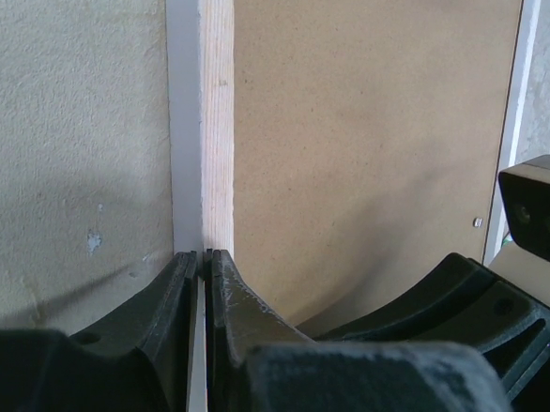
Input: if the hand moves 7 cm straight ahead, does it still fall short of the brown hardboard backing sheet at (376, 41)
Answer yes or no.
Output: yes
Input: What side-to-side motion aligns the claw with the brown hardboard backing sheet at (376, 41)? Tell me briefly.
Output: For the brown hardboard backing sheet at (376, 41): 9 cm right.
